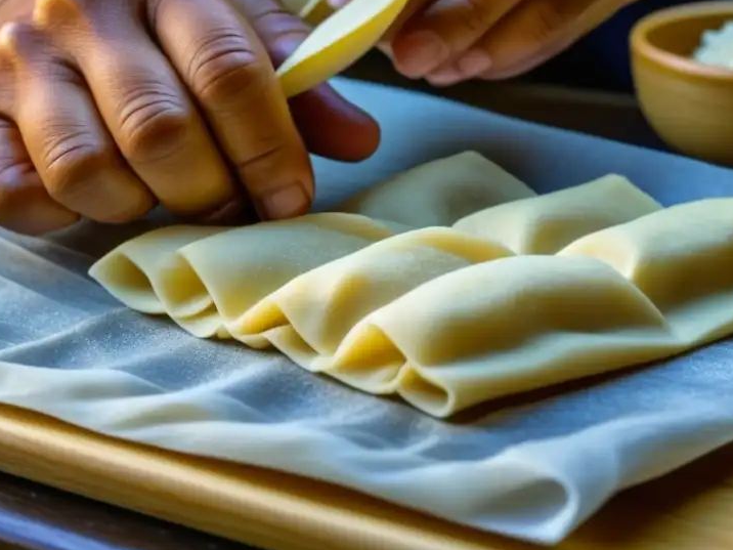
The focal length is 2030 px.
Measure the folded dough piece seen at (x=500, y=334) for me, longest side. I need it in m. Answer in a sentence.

I'd put the folded dough piece seen at (x=500, y=334) at 0.085 m.

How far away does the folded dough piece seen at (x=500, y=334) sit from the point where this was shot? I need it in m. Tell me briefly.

About 0.512 m.

